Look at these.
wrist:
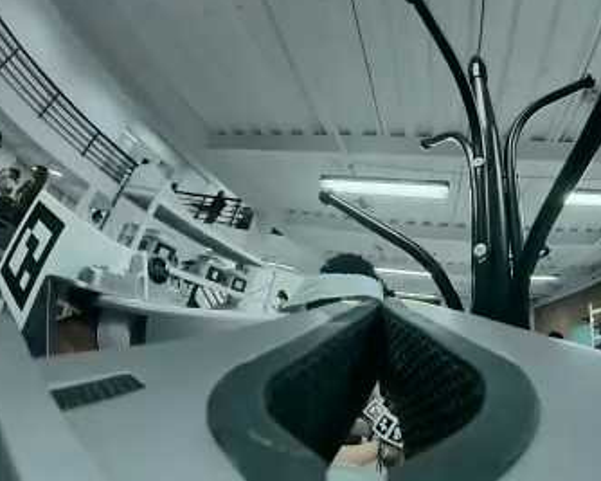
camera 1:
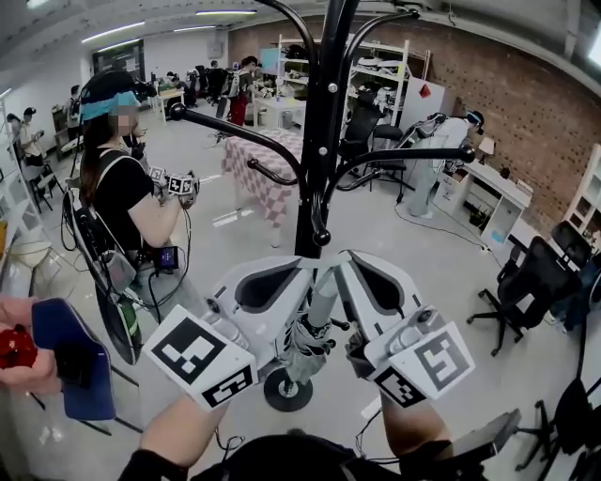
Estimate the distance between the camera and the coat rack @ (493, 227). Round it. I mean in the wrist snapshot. Approximately 0.2 m.
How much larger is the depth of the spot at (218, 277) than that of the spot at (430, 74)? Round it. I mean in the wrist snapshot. Approximately 1.6 m.
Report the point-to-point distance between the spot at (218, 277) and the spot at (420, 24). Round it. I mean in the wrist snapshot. Approximately 2.9 m.
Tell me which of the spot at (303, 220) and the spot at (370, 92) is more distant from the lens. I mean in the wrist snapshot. The spot at (303, 220).
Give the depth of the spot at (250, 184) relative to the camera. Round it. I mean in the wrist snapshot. Approximately 3.6 m.
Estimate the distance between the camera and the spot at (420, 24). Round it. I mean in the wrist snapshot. Approximately 1.1 m.
